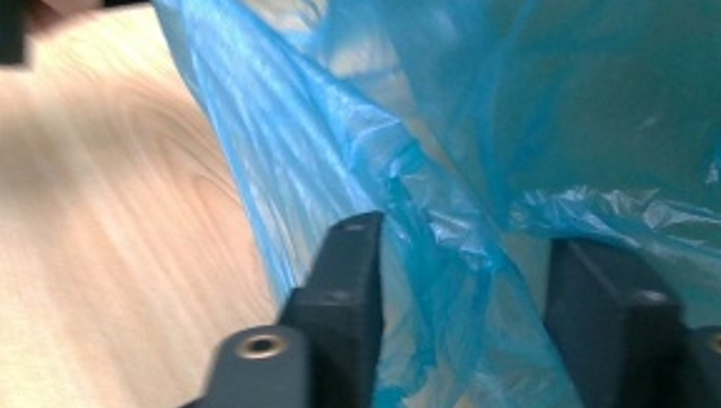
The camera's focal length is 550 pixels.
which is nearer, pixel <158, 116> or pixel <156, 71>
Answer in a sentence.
Pixel <158, 116> is closer to the camera.
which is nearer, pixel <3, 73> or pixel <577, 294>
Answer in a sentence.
Pixel <577, 294> is closer to the camera.
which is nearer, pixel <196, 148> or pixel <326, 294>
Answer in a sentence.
Pixel <326, 294> is closer to the camera.
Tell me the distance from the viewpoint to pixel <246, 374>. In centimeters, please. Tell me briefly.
Around 6.4cm.
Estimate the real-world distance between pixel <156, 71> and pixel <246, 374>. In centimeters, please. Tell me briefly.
Straight line: 35.4cm.
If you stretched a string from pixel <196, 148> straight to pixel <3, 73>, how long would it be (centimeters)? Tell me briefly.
approx 16.9cm
